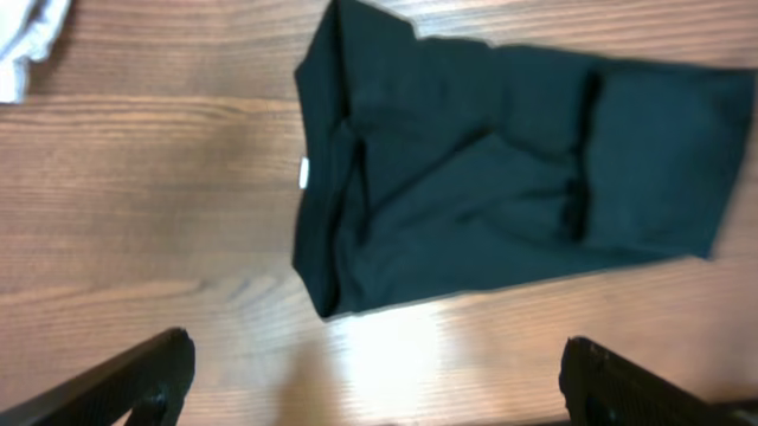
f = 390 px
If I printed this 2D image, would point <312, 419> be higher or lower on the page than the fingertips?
lower
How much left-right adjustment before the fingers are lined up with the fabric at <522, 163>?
right by 126 millimetres
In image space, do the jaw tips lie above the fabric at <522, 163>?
no
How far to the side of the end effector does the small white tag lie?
left by 67 millimetres
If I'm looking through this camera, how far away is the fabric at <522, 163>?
approx. 338 millimetres
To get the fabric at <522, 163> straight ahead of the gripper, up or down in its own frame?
down
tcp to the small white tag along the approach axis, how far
approx. 252 millimetres
